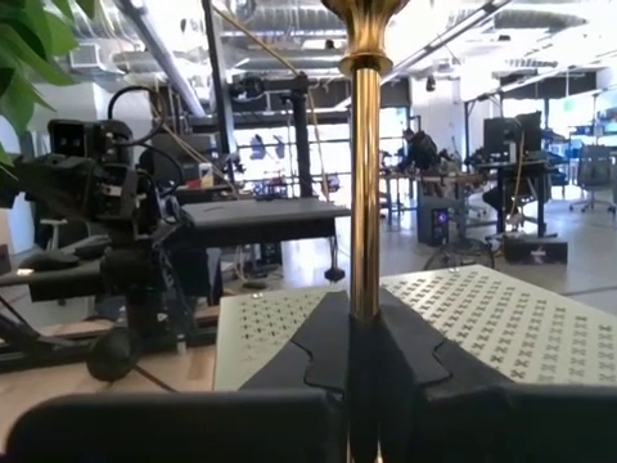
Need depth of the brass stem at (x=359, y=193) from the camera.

9.0 centimeters

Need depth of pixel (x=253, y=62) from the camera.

440.8 centimeters

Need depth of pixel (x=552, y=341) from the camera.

22.2 centimeters

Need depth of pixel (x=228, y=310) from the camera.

30.7 centimeters

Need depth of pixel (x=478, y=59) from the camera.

438.4 centimeters

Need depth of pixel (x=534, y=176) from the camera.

332.2 centimeters

